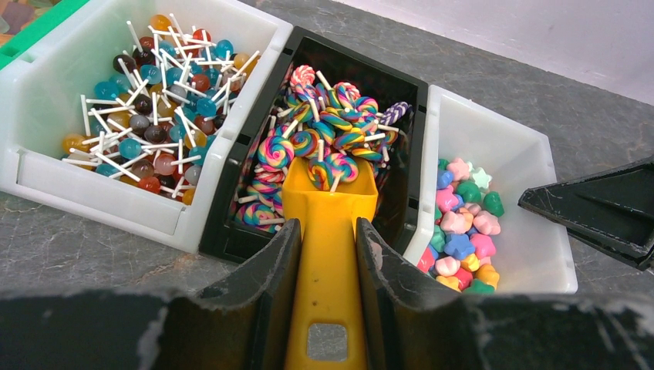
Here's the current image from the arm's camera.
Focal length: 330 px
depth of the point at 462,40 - 512 millimeters
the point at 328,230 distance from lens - 136 millimeters
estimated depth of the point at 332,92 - 264 millimeters
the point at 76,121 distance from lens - 227 millimeters
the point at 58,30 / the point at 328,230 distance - 203 millimeters
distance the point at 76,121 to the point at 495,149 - 335 millimeters
